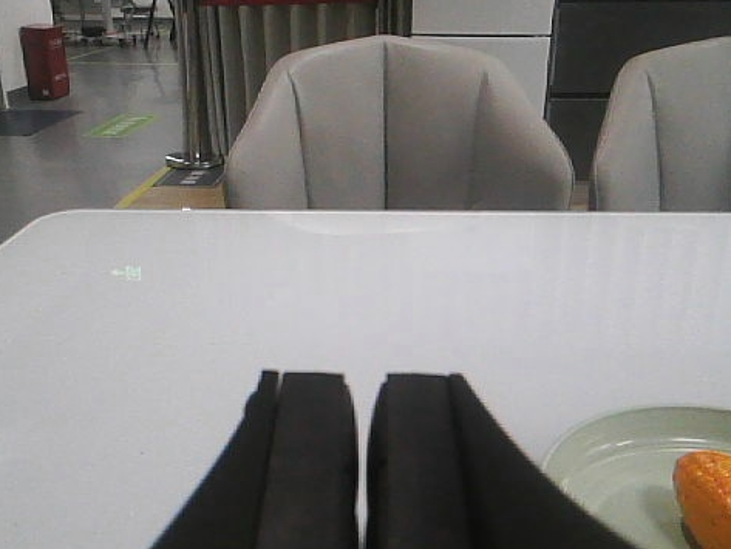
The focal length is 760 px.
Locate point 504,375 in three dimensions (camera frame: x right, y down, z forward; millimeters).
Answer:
(96, 70, 529)

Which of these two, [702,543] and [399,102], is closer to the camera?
[702,543]

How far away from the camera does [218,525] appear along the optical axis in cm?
8.0

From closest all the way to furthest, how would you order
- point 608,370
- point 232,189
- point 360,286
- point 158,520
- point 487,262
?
point 158,520, point 608,370, point 360,286, point 487,262, point 232,189

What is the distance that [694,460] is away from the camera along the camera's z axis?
37.4cm

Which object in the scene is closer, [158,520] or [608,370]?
[158,520]

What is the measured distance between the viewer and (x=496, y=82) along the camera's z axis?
1106 millimetres

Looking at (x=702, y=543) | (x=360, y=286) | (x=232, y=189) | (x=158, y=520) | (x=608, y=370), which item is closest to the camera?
(x=702, y=543)

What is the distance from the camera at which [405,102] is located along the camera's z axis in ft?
3.717

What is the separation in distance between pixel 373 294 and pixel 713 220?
43.0 centimetres

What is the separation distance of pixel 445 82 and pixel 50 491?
0.858 meters

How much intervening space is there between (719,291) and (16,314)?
588 millimetres

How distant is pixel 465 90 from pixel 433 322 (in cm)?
60.1

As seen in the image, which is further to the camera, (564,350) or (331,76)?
(331,76)

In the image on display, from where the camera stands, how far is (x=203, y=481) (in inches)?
3.46

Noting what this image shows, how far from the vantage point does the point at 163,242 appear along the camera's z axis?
2.530ft

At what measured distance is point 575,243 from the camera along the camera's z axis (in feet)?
2.532

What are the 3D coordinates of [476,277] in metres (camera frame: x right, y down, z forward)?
(0.101, 0.003, 0.691)

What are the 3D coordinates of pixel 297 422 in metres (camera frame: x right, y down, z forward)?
(-0.009, 0.019, 0.099)

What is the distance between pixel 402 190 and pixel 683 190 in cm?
42.0

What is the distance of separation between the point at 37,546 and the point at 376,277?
379 mm

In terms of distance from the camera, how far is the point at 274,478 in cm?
8.8

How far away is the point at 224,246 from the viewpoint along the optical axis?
0.763 meters
